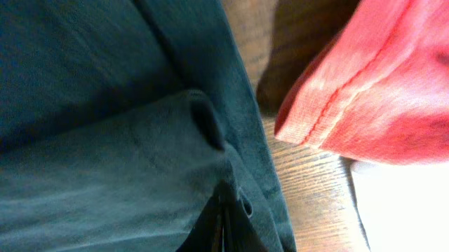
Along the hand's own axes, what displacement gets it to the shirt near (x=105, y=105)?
left by 1.7 inches, up by 1.7 inches and forward by 0.2 inches
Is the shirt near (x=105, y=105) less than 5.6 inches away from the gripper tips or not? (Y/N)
Y
